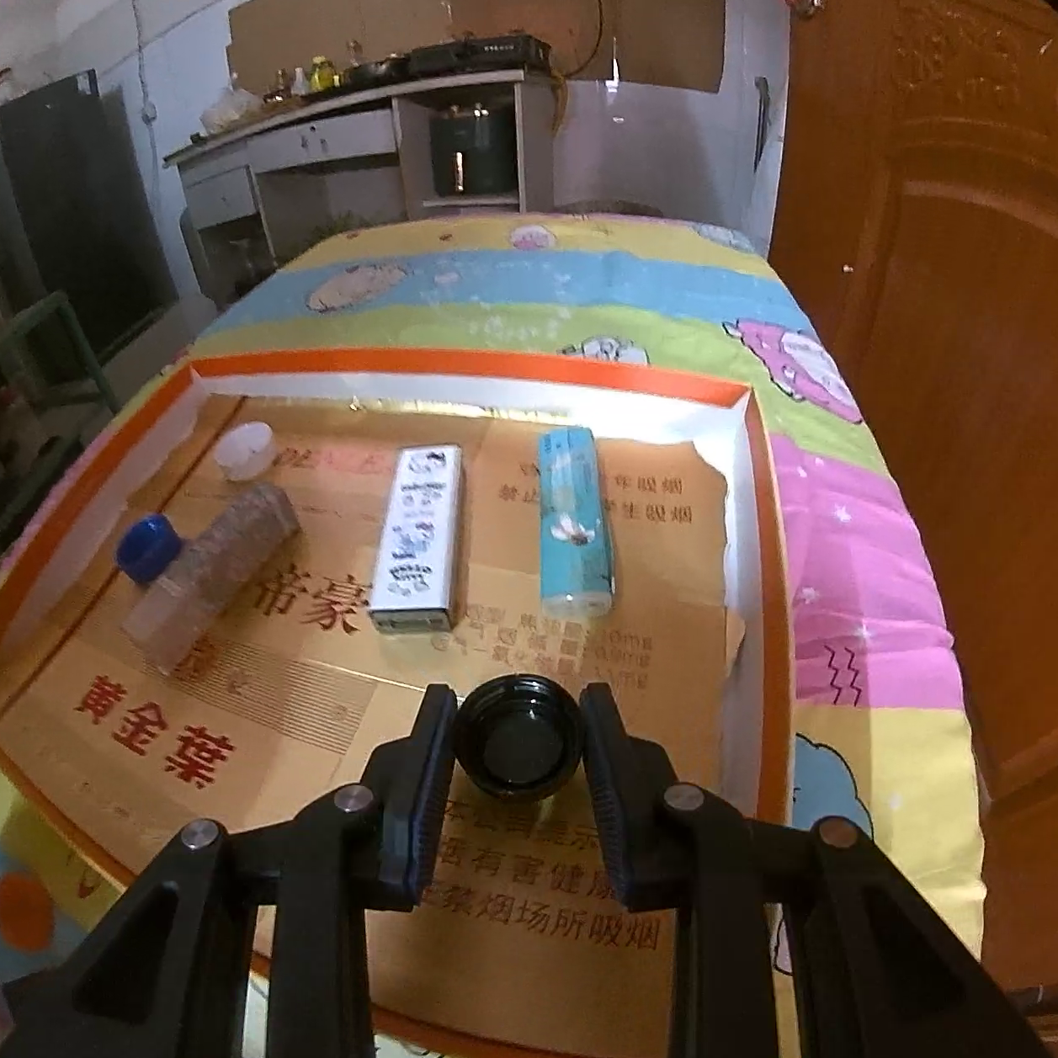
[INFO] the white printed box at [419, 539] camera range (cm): 16.8
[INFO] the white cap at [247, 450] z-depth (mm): 211
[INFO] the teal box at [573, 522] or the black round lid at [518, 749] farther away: teal box
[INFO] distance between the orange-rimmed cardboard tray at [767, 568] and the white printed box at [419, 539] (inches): 4.4
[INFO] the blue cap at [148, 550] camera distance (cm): 17.4
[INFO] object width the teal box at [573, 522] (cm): 2.3
